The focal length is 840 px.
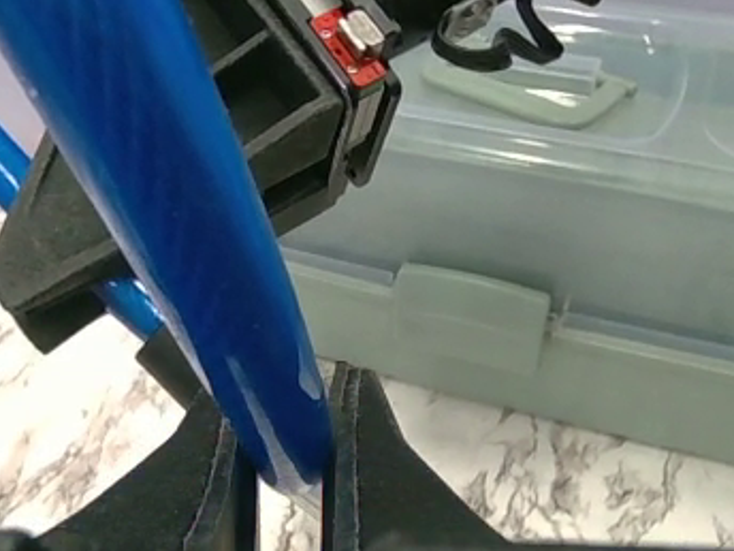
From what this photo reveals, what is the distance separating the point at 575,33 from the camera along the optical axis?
515 millimetres

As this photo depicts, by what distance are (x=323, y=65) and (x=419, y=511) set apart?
0.118 m

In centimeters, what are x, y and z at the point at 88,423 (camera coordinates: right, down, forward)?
(-20.0, 10.6, 59.1)

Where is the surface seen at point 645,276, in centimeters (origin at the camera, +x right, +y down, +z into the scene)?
(15.1, 0.1, 45.8)

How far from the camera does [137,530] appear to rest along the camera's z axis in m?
0.076

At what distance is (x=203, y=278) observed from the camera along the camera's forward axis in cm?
7.4

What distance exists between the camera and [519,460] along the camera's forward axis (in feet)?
1.819

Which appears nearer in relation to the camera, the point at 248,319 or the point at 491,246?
the point at 248,319

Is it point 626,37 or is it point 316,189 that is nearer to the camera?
point 316,189

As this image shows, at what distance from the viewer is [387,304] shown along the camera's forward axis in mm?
523

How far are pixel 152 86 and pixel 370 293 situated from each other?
457mm

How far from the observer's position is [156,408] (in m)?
0.597

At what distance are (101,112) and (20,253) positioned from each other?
11.9 centimetres

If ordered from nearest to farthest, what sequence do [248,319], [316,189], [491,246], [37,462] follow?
[248,319] < [316,189] < [491,246] < [37,462]

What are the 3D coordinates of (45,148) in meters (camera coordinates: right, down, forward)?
(-0.069, -0.027, 0.177)

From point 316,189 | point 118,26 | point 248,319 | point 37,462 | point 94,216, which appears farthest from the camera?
point 37,462

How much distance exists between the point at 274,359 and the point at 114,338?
1.958 ft

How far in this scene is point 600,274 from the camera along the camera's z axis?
0.466 meters

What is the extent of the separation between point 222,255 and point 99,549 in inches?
1.06

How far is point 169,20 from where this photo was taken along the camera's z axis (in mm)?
60

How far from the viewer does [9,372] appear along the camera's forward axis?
62.9 centimetres

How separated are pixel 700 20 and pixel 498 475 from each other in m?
0.312
